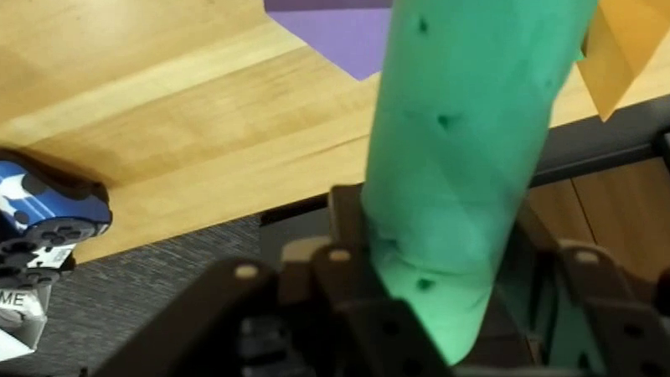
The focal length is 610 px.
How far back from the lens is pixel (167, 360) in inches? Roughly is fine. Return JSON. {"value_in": 4}
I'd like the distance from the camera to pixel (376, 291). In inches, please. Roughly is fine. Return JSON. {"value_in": 4}
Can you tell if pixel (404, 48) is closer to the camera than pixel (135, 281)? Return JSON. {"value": true}
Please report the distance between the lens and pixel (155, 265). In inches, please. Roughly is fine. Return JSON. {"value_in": 117}
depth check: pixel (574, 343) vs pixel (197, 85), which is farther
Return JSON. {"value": "pixel (197, 85)"}
